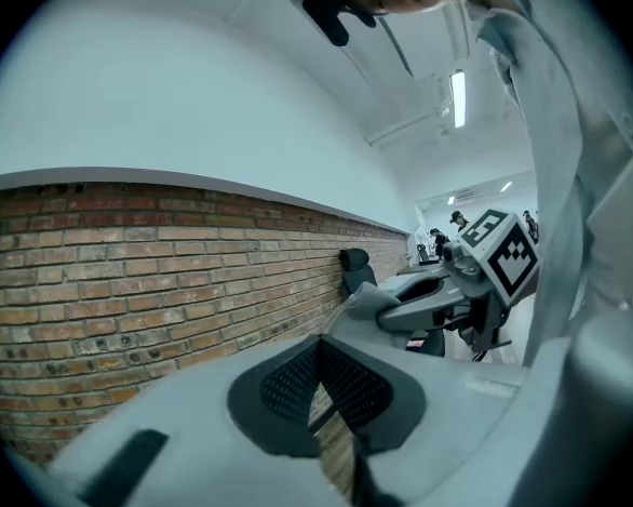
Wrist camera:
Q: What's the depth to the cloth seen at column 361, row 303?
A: 18.2 centimeters.
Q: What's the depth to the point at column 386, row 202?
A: 204.1 centimeters.
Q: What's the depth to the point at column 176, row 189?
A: 50.6 centimeters.
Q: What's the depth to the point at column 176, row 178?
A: 43.2 centimeters.
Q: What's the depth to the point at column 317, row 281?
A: 100.4 centimeters.
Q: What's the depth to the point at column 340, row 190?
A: 116.7 centimeters.
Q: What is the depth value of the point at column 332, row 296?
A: 108.7 centimeters.
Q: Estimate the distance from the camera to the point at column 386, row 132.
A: 190.5 centimeters.
